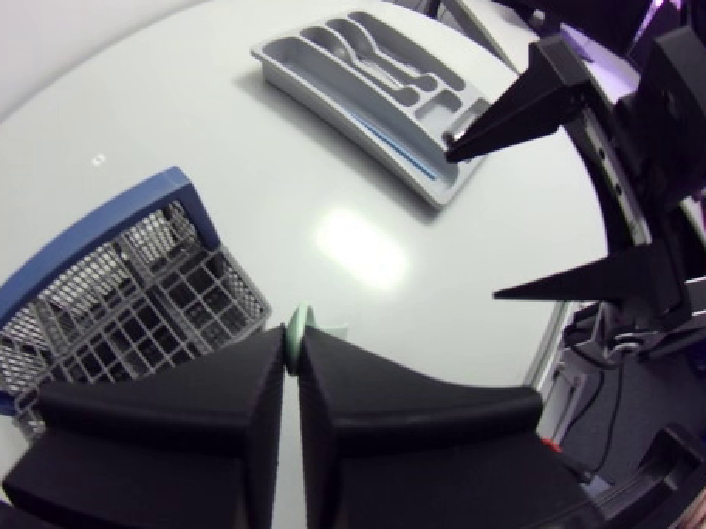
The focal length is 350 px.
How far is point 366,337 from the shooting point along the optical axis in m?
0.373

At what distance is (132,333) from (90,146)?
343 mm

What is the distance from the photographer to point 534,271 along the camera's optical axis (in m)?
0.472

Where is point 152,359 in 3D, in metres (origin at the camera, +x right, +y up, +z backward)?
(-0.137, -0.070, -0.210)

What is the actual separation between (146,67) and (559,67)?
598 mm

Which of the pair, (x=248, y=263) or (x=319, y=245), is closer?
(x=248, y=263)

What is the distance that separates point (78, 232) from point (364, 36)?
58.5cm

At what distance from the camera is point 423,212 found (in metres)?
0.456

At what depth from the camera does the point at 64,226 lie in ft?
1.059

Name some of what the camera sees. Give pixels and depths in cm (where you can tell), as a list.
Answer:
- tray (375,84)
- blue-handled basket (121,307): 20.7 cm

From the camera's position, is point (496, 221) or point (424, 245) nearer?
point (424, 245)

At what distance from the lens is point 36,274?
114mm

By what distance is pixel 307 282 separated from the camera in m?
0.380

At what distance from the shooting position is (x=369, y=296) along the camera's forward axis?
392 millimetres

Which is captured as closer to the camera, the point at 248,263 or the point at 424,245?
the point at 248,263

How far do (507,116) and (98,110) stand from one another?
1.799 ft

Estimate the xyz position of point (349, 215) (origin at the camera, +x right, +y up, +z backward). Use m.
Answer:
(-0.004, 0.059, -0.425)

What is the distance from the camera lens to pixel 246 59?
50.1 cm
